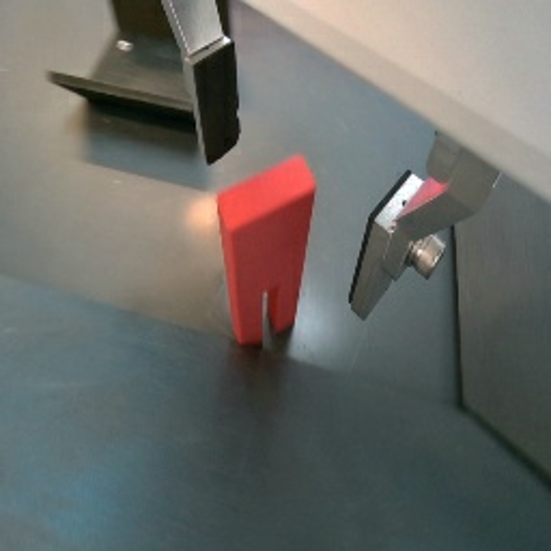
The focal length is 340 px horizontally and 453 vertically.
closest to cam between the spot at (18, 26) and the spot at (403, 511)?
The spot at (403, 511)
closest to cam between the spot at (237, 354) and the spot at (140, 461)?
The spot at (140, 461)
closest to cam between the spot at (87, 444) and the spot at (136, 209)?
The spot at (87, 444)
